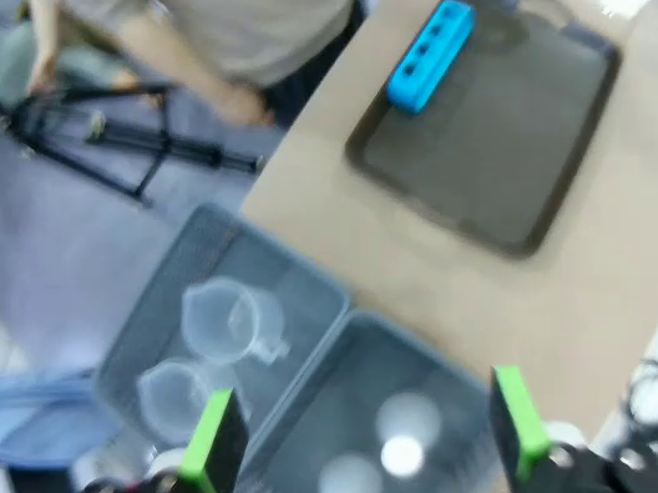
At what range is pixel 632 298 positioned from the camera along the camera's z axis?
0.511 meters

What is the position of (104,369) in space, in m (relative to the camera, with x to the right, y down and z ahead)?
(-0.295, 0.159, 0.530)

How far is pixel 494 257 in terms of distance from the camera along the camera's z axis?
1.847ft

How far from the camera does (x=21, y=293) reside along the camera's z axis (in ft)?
6.182

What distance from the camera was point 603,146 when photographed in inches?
21.65

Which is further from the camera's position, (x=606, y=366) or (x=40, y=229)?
(x=40, y=229)

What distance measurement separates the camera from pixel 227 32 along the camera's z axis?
0.633 metres

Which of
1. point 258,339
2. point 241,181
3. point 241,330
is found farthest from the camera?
point 241,181

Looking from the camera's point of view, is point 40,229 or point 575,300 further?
point 40,229

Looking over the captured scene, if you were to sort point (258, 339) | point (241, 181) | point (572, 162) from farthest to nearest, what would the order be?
point (241, 181), point (572, 162), point (258, 339)

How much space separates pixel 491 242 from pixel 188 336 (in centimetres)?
39.4

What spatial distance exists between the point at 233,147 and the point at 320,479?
4.712 ft

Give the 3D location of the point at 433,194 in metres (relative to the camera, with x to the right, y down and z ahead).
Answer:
(0.138, -0.069, 0.589)

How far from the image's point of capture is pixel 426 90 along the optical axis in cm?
59.0

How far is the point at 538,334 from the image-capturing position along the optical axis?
0.535 m

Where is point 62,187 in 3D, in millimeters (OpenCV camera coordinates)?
(-1276, -294, 1910)

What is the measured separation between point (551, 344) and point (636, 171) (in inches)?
10.89

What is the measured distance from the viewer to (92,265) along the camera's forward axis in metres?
1.793

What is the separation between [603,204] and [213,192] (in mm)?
1438

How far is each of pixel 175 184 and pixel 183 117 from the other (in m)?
0.302

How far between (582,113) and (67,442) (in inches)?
64.75

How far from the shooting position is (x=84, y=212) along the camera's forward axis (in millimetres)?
1850

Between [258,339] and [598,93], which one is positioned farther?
[598,93]
